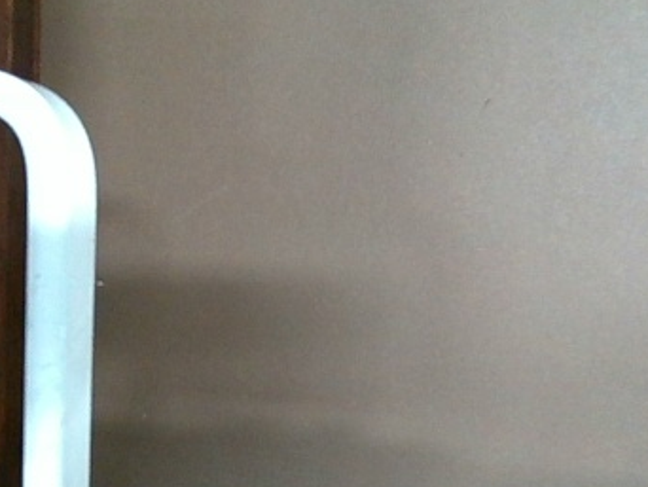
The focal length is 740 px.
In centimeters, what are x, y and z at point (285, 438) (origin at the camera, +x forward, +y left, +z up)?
(27.7, 1.5, -7.5)

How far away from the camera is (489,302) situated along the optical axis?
26.3cm

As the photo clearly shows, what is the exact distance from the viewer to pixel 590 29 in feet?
0.831

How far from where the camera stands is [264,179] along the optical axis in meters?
0.274

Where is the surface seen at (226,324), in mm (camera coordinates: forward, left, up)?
(279, 37, -31)

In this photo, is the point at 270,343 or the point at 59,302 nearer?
the point at 59,302

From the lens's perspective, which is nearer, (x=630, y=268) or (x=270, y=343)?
(x=630, y=268)

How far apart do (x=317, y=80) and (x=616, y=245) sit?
121mm

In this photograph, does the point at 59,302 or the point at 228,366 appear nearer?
the point at 59,302

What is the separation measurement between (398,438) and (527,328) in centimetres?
6.2

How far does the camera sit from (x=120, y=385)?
0.287 metres

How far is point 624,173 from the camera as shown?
0.254 m

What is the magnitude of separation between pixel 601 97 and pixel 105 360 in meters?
0.208

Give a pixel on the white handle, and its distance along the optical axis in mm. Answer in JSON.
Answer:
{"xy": [54, 379], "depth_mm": 119}

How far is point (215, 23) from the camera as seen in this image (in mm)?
274

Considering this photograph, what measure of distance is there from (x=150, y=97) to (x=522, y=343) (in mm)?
165

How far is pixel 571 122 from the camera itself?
0.839 feet

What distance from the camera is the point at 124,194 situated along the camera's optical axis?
28.3 centimetres
